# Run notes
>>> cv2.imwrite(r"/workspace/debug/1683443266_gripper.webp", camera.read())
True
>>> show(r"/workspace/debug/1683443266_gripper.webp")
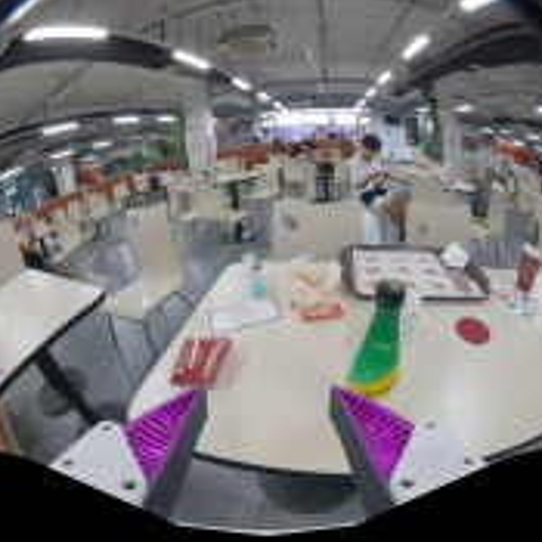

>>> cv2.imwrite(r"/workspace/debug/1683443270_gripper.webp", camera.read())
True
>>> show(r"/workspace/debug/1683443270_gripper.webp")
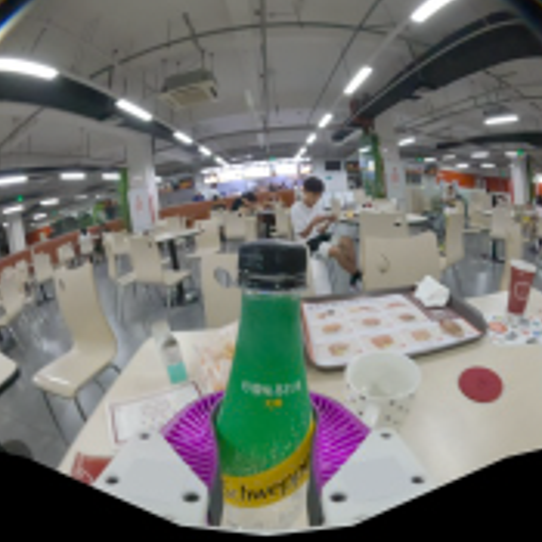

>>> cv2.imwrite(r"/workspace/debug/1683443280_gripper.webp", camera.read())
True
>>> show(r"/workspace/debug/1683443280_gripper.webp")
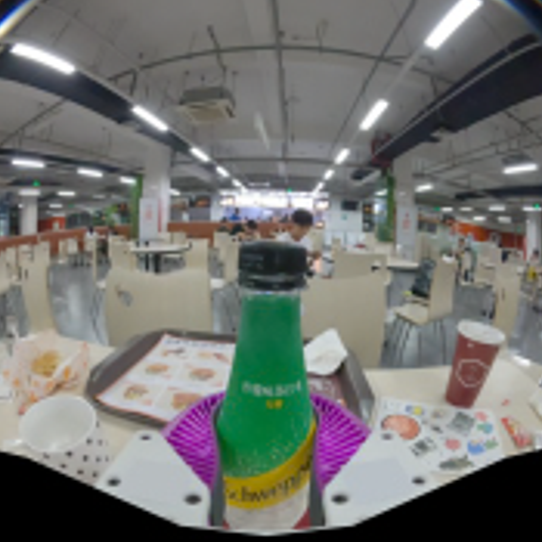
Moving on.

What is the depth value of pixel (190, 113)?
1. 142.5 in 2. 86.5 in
1
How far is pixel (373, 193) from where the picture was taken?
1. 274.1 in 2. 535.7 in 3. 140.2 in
1
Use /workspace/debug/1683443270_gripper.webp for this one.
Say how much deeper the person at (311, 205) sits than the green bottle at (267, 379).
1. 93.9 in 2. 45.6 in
1
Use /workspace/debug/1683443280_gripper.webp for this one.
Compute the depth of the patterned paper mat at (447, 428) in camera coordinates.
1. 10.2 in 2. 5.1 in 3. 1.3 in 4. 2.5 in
1
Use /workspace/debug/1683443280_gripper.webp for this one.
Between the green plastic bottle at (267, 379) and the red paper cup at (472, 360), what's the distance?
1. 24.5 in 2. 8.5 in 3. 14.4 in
3
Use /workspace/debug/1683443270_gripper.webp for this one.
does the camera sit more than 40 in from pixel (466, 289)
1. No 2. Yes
2
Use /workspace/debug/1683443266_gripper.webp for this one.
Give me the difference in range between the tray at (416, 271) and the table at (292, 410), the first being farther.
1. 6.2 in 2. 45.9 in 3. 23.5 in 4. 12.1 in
4
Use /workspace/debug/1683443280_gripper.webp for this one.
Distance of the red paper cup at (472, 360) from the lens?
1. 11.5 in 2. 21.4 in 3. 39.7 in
1
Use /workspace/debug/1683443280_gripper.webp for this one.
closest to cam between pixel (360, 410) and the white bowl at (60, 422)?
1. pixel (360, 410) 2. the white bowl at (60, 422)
2
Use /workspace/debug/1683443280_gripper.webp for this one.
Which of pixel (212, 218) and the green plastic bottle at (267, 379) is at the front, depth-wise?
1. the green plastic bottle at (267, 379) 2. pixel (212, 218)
1
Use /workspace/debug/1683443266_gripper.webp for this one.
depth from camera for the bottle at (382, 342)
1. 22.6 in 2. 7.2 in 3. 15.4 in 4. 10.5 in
4
